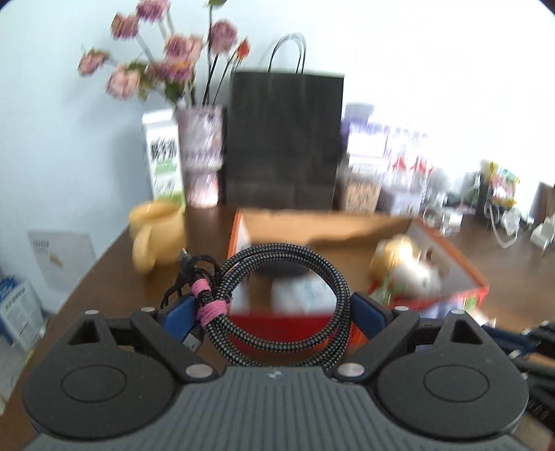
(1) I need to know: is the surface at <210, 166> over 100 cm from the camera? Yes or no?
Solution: No
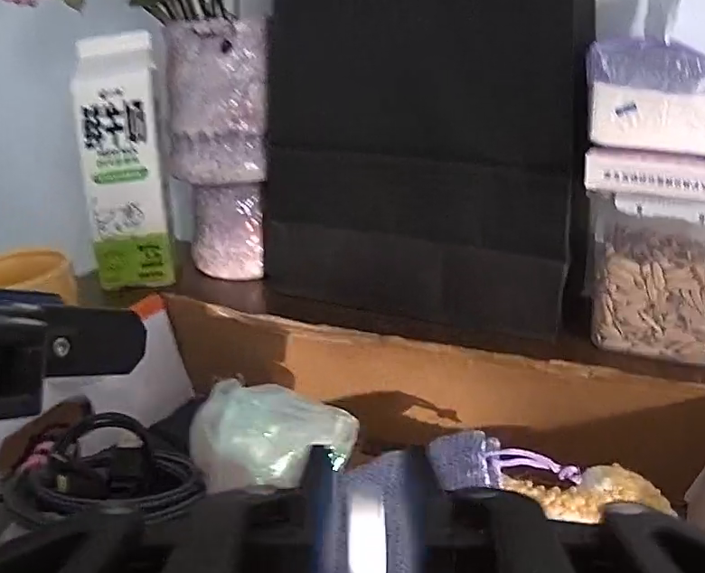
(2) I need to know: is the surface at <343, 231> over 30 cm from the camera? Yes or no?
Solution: Yes
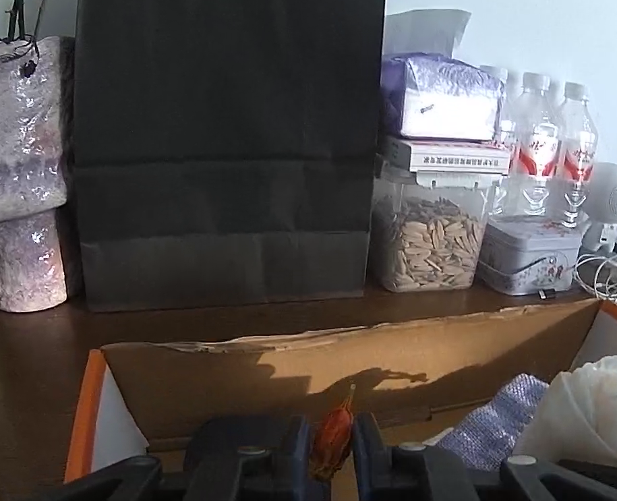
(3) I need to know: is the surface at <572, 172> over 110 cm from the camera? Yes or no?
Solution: No
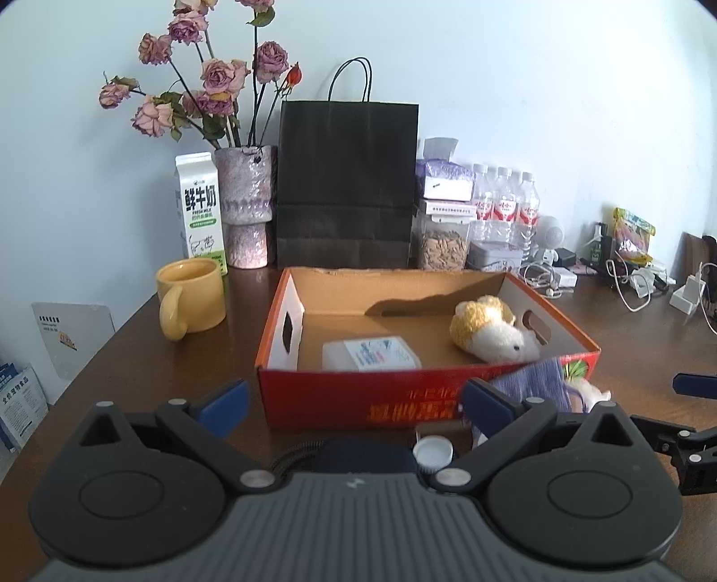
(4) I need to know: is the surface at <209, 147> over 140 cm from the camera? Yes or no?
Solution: No
